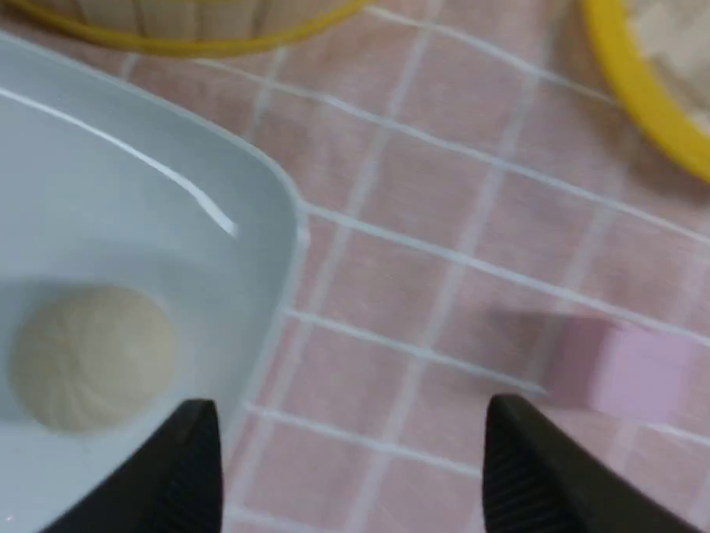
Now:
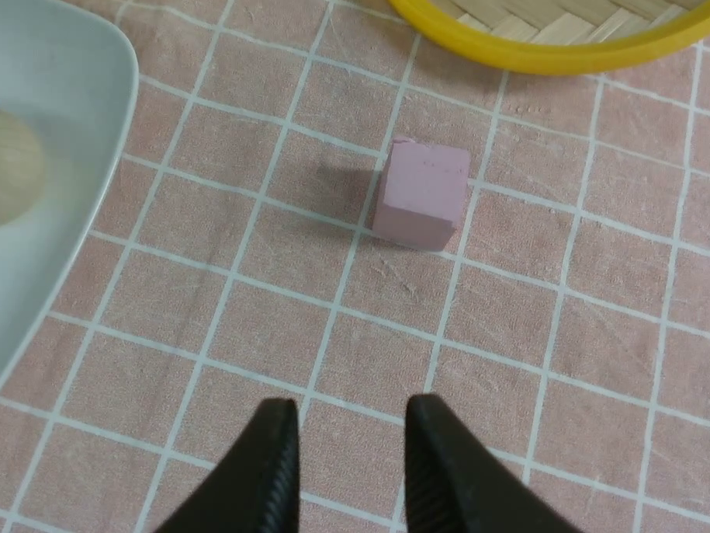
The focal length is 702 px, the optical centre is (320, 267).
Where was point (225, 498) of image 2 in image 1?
on the gripper
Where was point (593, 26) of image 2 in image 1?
out of view
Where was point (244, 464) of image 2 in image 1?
on the gripper
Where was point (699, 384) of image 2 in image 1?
out of view
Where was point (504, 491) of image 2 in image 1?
on the gripper
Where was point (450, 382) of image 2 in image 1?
out of view
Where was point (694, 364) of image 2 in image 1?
out of view
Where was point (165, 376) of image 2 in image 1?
out of view
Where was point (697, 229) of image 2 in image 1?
out of view
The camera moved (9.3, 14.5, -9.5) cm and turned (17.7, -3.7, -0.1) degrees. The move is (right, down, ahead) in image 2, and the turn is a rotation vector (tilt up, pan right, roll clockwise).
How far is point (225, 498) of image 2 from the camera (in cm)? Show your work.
Match in image 1: it moves with the camera, so can't triangulate
Estimated depth ~ 8.3 cm
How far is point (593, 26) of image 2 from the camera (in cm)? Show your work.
Match in image 1: out of view, so can't triangulate
Estimated depth ~ 34.1 cm
